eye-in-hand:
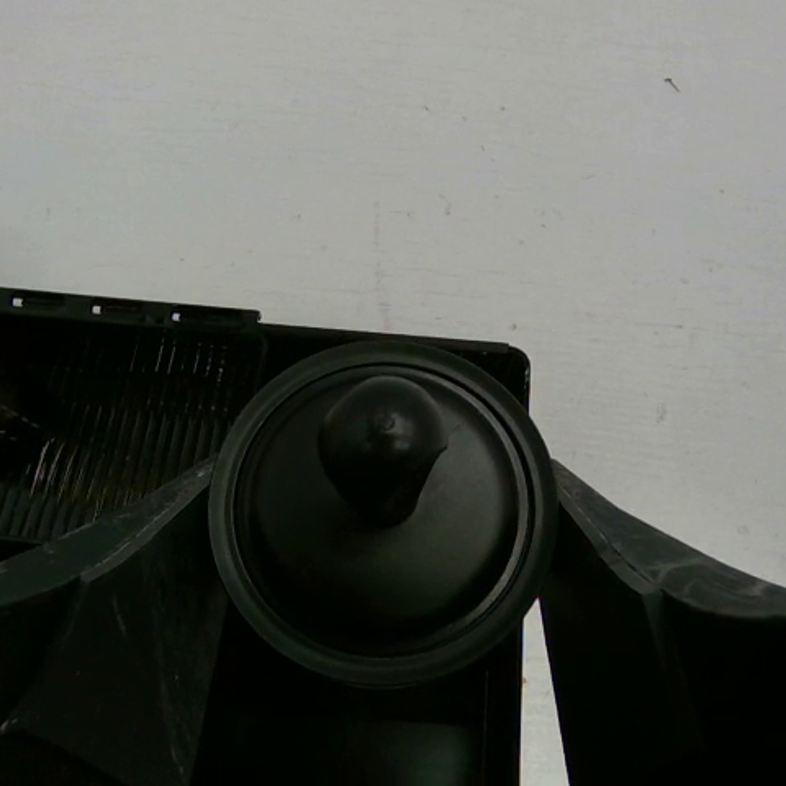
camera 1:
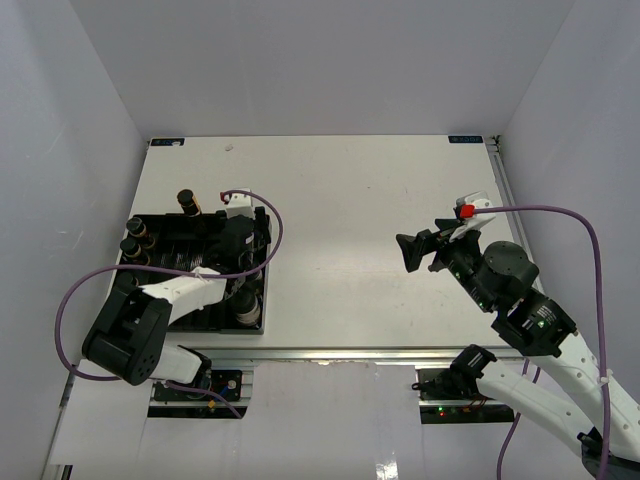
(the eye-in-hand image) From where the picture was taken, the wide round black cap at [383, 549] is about 10.0 cm away.
